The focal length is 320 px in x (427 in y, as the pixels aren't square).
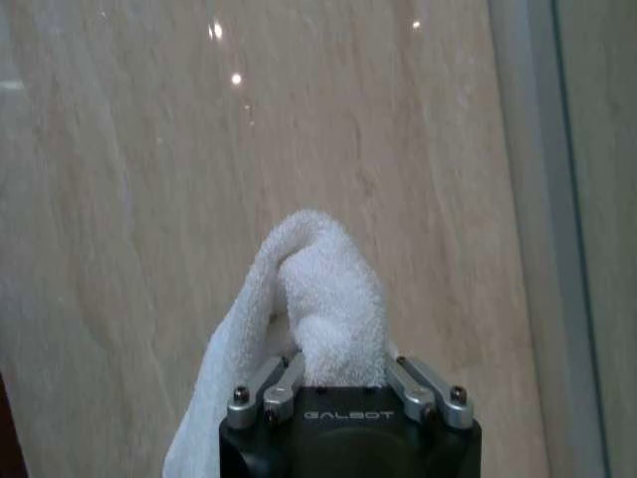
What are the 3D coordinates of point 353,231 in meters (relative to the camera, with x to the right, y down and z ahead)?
(0.032, -0.010, 0.319)

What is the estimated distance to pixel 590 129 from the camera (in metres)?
0.295

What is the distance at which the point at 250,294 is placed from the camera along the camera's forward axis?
0.191 m

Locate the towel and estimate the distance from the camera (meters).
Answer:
(318, 289), 0.180 meters

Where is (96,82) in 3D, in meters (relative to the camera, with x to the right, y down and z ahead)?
(-0.206, -0.111, 0.290)

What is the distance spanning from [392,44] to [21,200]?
362 millimetres

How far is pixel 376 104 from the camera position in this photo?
311 mm

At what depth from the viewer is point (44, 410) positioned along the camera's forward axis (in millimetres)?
302

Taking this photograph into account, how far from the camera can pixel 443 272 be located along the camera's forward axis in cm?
32.6

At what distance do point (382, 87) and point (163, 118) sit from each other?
208 millimetres

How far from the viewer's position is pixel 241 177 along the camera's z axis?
30.5 cm

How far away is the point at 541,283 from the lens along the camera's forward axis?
1.012 ft

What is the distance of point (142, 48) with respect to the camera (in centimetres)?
29.1

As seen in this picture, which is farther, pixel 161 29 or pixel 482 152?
pixel 482 152

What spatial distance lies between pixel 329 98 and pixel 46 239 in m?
0.282

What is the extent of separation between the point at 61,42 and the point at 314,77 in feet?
0.748
